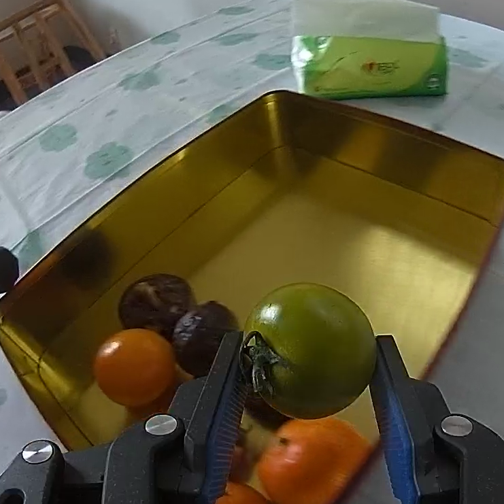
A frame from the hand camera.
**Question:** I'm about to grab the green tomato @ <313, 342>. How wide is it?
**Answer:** ~0.032 m

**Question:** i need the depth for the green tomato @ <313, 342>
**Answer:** ~0.098 m

